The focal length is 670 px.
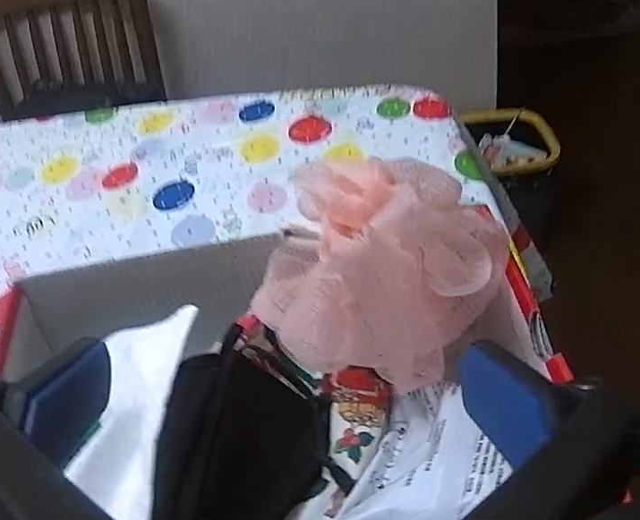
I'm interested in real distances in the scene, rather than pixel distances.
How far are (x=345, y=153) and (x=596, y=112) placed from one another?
163.7cm

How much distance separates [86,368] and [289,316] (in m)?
0.20

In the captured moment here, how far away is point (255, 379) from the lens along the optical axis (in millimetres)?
309

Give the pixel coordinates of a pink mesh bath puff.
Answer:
(394, 263)

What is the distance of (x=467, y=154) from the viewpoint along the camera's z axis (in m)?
0.59

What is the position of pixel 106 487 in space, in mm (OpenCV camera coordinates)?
(-92, 101, 270)

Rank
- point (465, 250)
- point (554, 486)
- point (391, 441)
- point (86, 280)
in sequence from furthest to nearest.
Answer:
point (86, 280), point (391, 441), point (465, 250), point (554, 486)

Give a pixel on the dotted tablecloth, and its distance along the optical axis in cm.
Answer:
(123, 174), 62.2 cm

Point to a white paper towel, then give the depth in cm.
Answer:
(132, 406), 29.4 cm

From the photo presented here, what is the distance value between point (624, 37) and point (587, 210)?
1.16 m

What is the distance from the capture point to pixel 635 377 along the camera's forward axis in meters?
1.23

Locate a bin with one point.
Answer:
[521, 130]

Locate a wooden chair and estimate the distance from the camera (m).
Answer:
(72,40), 1.303 m

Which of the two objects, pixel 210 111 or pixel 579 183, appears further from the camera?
pixel 579 183

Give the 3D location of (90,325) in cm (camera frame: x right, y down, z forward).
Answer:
(-13.7, 4.1, 38.4)

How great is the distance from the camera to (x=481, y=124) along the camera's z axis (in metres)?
1.48

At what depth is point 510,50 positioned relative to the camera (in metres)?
2.33

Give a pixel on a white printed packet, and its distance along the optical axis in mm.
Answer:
(464, 451), 235 mm

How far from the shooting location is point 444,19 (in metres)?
1.34

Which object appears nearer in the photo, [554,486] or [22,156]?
[554,486]

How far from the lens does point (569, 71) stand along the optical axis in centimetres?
217.8

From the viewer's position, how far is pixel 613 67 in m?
2.16

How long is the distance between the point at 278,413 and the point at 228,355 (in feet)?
0.12
